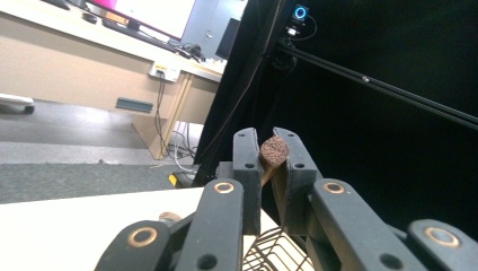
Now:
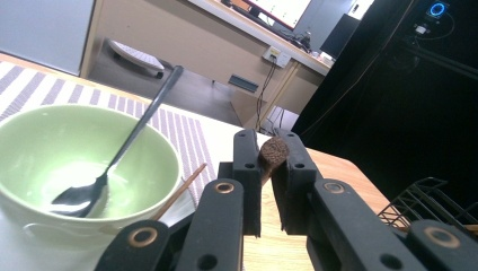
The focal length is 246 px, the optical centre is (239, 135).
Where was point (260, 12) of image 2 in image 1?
[140, 25]
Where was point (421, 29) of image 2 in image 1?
[292, 31]
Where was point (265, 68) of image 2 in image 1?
[154, 85]
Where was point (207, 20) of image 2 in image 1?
[68, 42]
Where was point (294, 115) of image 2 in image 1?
[199, 127]
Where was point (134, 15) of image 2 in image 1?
out of view
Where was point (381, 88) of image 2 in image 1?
[272, 88]
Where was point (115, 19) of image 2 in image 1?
out of view
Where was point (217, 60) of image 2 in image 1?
[93, 85]
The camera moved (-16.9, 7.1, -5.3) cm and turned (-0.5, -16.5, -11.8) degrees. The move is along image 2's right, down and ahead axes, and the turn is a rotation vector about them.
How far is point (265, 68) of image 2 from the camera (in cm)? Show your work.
Same point in image 1: (154, 85)
Lens distortion: small
Without the rotation = (154, 85) rotated by (0.5, 16.5, 11.8) degrees = (239, 77)
Shift in x = 239 - 265 = -26 px
Pixels from centre = 239 - 239 = 0 px
Depth = (focal length * move right - pixels from centre * move ahead) / shift = (246 * (-16.9) - 0 * (-5.3)) / (-26) = (-4157.4 - 0) / (-26) = -4157.4 / (-26) = 159.9 cm
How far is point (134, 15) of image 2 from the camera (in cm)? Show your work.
Same point in image 1: out of view, so can't triangulate
Depth by eye: about 124.7 cm
